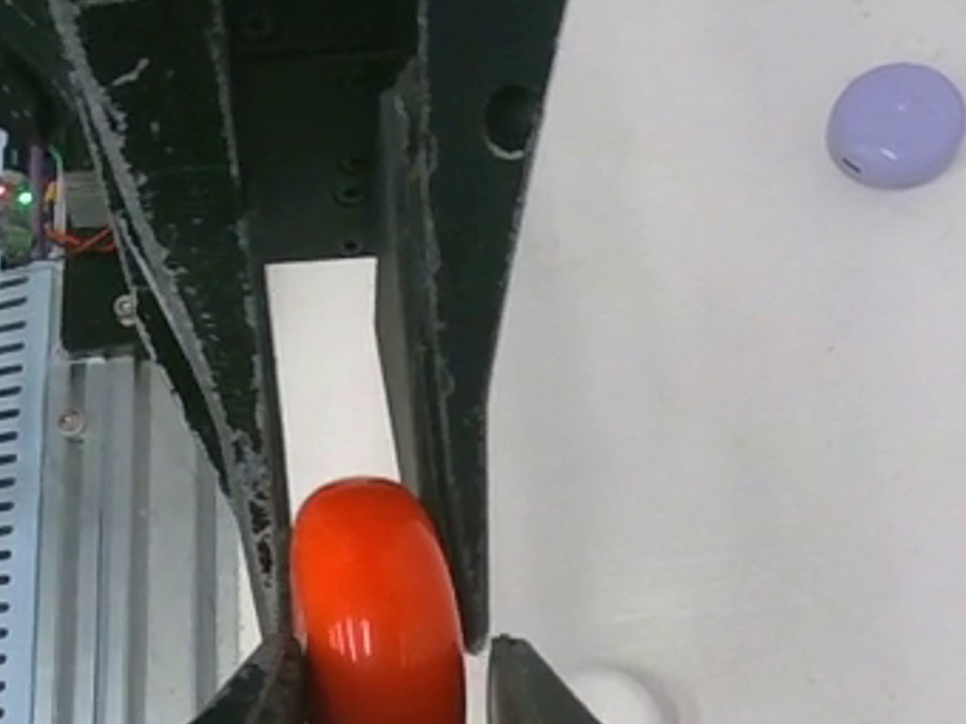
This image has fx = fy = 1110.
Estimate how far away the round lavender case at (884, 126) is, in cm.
40.0
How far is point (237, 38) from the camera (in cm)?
15.3
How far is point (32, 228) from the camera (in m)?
0.518
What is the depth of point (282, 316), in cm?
47.2
